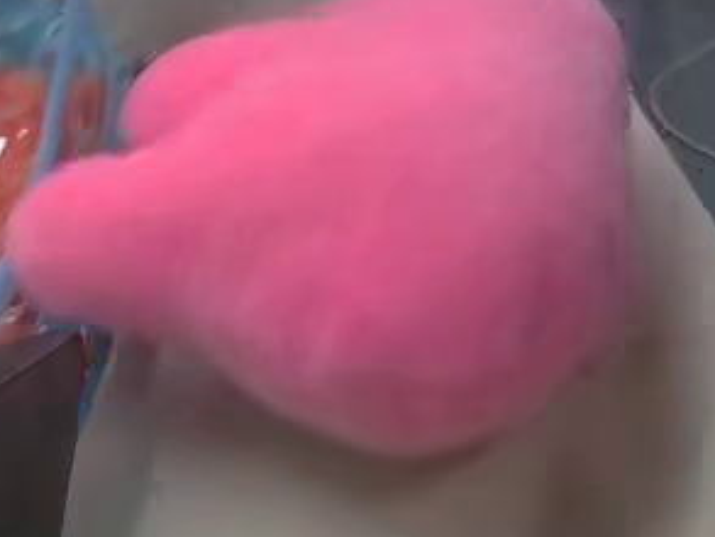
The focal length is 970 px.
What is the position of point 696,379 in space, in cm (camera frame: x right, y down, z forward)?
(5.2, 1.7, 15.0)

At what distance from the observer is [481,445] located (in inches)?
5.81

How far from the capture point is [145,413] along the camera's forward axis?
0.168 metres

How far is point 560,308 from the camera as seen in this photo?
0.436 ft

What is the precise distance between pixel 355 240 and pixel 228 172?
20mm

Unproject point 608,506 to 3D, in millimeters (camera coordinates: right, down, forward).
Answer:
(36, 34, 139)

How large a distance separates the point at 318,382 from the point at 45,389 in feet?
0.179

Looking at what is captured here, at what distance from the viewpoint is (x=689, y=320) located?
0.519 feet

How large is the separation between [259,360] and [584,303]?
46mm

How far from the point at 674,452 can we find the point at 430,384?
1.59 inches

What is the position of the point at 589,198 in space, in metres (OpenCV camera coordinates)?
(0.032, -0.010, 0.136)

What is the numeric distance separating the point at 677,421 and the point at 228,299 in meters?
0.070

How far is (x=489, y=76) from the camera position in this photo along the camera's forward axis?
0.142m

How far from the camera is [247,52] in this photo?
0.156 m

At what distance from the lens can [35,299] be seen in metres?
0.149

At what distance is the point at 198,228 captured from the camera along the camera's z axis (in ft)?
0.433

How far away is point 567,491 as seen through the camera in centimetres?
14.1

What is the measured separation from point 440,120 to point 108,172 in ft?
0.159
